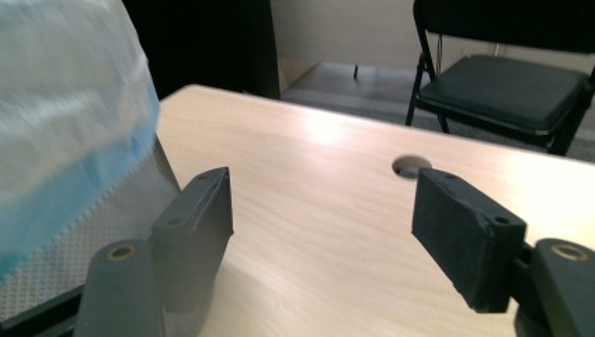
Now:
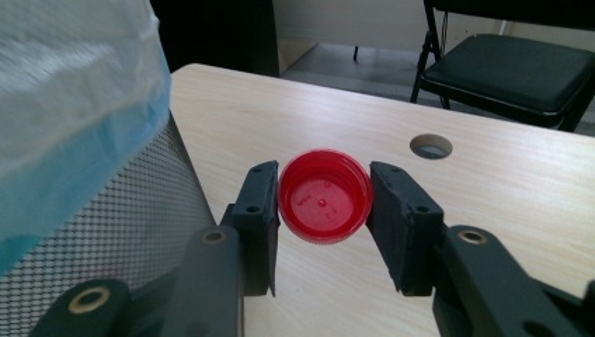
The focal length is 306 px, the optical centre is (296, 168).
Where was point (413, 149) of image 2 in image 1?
[394, 170]
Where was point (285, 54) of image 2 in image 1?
[287, 72]
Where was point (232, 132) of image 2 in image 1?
[225, 152]
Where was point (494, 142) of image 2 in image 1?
[472, 163]
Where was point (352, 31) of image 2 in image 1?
[352, 51]
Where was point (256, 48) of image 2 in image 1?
[257, 68]
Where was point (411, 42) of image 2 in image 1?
[410, 62]
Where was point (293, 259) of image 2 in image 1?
[273, 274]
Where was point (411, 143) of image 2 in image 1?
[394, 164]
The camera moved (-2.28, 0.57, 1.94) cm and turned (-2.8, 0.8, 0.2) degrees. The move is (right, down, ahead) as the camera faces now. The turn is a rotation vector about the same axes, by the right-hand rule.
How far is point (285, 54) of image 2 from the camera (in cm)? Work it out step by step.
Match in image 1: (287, 72)
Lens distortion: small
Without the rotation = (287, 72) rotated by (2.8, -0.8, -0.2) degrees = (282, 55)
Shift in x = 282 - 285 = -3 px, too small to triangulate
Depth: about 213.6 cm
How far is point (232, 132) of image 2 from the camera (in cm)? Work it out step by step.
Match in image 1: (225, 152)
Lens distortion: small
Without the rotation = (225, 152) rotated by (2.8, -0.8, -0.2) degrees = (220, 137)
Shift in x = 220 - 232 = -12 px
Pixels from centre = 220 - 296 = -76 px
Depth = (focal length * move right - pixels from centre * move ahead) / shift = (306 * (-2.28) - (-76) * 1.94) / (-12) = (-697.68 - (-147.44)) / (-12) = -550.24 / (-12) = 45.9 cm
